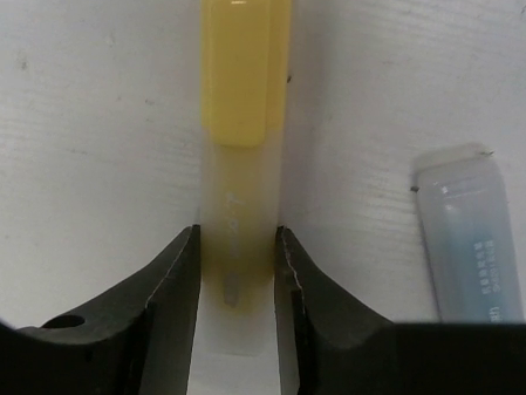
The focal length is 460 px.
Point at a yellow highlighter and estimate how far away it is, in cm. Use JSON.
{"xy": [246, 11], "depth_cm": 11.2}
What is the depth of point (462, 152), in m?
0.13
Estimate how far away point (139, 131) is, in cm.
14.3
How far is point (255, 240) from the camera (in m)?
0.14
